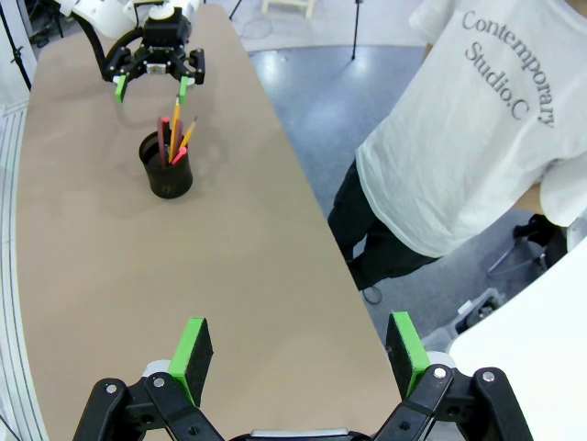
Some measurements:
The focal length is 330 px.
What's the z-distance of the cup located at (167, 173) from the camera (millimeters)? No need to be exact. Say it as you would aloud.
Five hundred fourteen millimetres.
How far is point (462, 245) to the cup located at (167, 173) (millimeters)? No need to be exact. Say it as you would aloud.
One thousand seven hundred forty millimetres.
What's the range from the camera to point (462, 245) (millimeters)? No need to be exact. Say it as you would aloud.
One thousand seven hundred sixty-eight millimetres.
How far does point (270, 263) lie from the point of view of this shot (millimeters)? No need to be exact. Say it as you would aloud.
Five hundred sixty millimetres.
